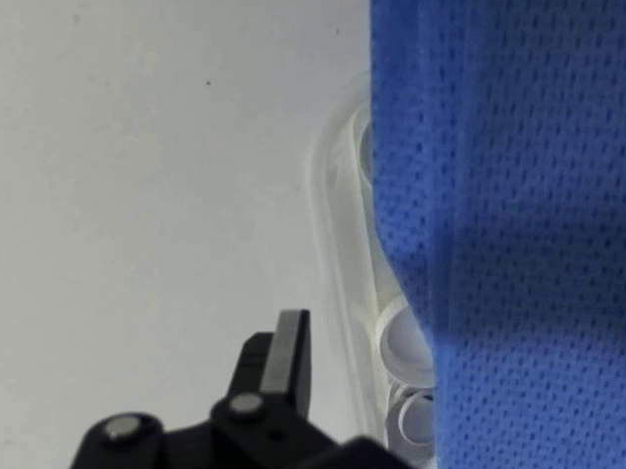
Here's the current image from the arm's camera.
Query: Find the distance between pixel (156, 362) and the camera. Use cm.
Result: Around 23.8 centimeters.
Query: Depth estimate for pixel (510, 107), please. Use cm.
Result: Depth: 15.4 centimeters.
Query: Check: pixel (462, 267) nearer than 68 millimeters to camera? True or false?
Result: false
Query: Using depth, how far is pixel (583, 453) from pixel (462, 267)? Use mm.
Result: Best guess: 58 millimeters.
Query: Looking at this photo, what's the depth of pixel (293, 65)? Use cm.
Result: Maybe 21.0 centimeters.
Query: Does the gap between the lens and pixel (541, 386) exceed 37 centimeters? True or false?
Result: false
